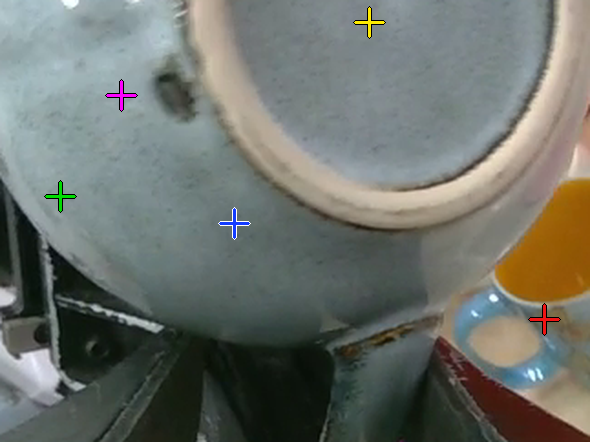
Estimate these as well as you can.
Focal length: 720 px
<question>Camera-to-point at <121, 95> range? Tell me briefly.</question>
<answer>8.3 centimeters.</answer>
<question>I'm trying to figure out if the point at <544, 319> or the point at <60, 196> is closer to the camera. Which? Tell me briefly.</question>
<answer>The point at <60, 196> is nearer the lens.</answer>
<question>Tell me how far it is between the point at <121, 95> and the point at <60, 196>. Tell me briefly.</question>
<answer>approx 1.8 centimeters</answer>
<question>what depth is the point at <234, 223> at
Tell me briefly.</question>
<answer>Somewhere near 8.8 centimeters.</answer>
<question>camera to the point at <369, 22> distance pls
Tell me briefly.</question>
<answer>Depth: 8.5 centimeters.</answer>
